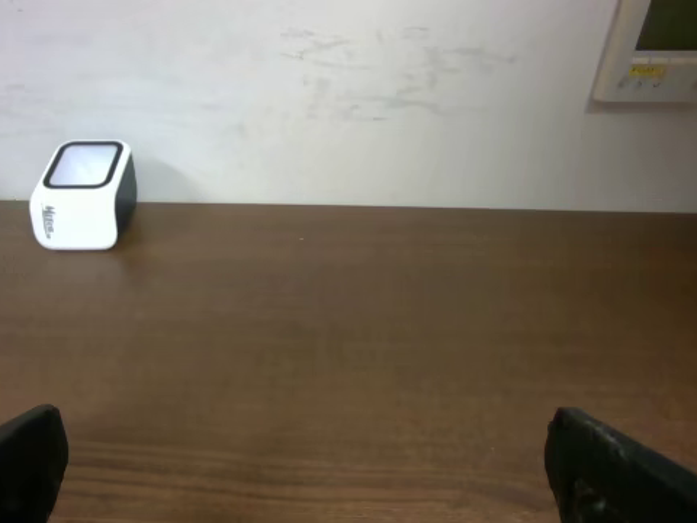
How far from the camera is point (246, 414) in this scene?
31.4 centimetres

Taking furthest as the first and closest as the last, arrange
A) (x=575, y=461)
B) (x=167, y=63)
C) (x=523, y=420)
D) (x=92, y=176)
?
1. (x=167, y=63)
2. (x=92, y=176)
3. (x=523, y=420)
4. (x=575, y=461)

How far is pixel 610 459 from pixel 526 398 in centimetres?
29.0

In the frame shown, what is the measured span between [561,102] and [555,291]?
25.7 centimetres

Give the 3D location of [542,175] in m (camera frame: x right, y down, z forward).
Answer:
(0.251, -0.113, 0.643)

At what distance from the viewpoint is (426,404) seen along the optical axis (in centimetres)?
33.6

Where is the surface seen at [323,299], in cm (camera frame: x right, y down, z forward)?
(-2.5, 3.6, 44.1)

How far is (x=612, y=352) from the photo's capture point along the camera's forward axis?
0.404m

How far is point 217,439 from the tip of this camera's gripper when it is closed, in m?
0.229

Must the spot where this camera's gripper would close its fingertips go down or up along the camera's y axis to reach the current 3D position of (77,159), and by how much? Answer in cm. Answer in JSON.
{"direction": "up", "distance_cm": 15.2}

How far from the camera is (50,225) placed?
0.470 metres

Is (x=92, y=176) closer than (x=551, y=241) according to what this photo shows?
Yes

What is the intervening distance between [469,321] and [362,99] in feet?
0.994

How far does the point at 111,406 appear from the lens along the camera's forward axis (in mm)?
310

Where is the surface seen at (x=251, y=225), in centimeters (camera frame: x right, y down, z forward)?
(-11.8, -4.3, 56.5)

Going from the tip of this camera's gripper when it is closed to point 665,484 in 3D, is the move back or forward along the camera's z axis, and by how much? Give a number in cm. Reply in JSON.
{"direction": "back", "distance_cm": 2.5}

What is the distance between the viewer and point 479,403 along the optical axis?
0.342 meters

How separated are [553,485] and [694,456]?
292 millimetres

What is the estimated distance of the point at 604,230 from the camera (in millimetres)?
617

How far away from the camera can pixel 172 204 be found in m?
0.609

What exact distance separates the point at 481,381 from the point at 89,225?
1.351 ft

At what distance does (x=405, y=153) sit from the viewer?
0.613 metres

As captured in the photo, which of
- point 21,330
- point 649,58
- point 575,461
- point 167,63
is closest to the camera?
point 575,461

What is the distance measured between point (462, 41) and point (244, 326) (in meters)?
0.408

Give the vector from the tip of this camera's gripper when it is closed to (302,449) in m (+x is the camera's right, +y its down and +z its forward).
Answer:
(-0.019, 0.084, 0.201)

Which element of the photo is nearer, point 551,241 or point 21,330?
point 21,330

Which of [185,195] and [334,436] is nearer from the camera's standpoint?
[334,436]
